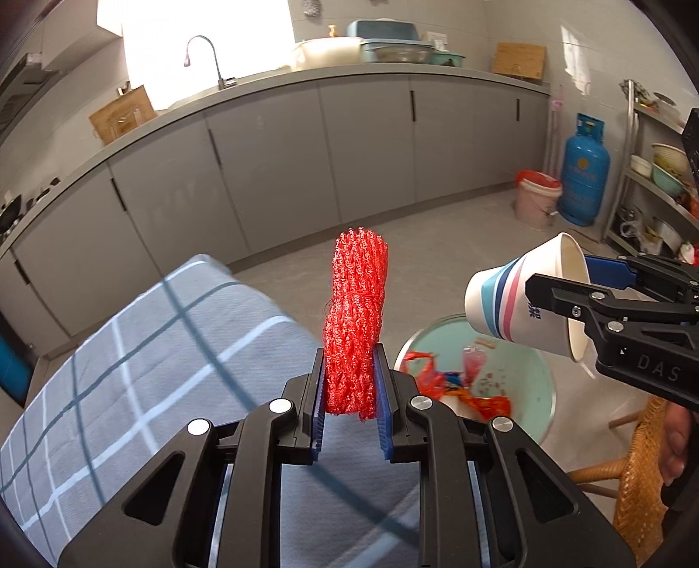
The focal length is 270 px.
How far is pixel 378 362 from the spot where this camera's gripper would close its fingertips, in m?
0.030

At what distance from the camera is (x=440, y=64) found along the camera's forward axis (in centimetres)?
98.1

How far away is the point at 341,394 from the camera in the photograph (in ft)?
0.320

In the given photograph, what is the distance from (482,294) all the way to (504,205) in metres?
1.523

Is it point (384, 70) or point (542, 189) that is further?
point (542, 189)

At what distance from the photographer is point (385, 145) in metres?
1.035

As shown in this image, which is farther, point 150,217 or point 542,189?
point 542,189

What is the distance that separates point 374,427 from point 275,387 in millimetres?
86

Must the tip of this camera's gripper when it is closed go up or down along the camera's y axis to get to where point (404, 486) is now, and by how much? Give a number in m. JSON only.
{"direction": "down", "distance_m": 0.092}

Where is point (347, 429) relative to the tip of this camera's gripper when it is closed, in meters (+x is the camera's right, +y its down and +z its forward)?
(0.001, 0.066, 0.041)

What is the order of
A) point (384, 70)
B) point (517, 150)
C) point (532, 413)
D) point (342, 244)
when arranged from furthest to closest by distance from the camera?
point (517, 150) > point (384, 70) > point (532, 413) > point (342, 244)

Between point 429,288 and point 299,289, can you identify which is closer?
point 429,288

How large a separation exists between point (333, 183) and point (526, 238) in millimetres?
957

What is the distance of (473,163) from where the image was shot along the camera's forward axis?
4.102ft

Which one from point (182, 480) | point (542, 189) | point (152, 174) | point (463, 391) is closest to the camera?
point (182, 480)

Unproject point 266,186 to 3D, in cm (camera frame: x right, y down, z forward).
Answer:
(-30.9, -39.0, 96.7)

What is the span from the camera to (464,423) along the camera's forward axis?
7.3 cm

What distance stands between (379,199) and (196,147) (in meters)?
0.821

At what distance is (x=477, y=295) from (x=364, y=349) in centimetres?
10.8

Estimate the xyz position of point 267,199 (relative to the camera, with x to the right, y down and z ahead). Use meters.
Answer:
(-0.312, -0.346, 1.001)

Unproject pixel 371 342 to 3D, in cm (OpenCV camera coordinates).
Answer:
(1.1, 2.4, 11.7)

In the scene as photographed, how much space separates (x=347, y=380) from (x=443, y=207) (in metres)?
1.457

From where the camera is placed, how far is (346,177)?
1.072 metres

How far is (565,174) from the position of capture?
105.6 centimetres

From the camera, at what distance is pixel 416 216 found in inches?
52.35

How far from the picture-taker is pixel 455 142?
1.135 metres

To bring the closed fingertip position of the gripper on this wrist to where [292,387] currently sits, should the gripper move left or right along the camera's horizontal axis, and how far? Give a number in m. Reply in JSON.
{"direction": "left", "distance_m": 0.020}
